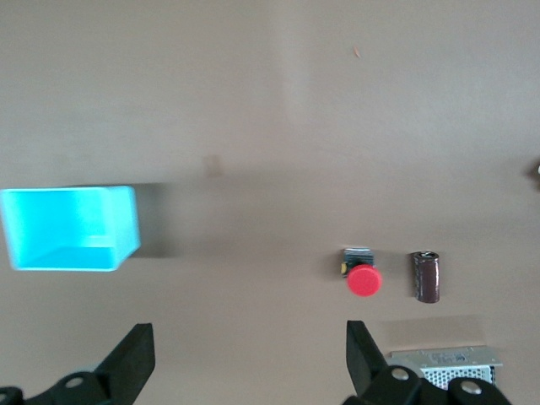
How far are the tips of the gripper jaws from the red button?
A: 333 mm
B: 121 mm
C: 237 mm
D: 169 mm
C
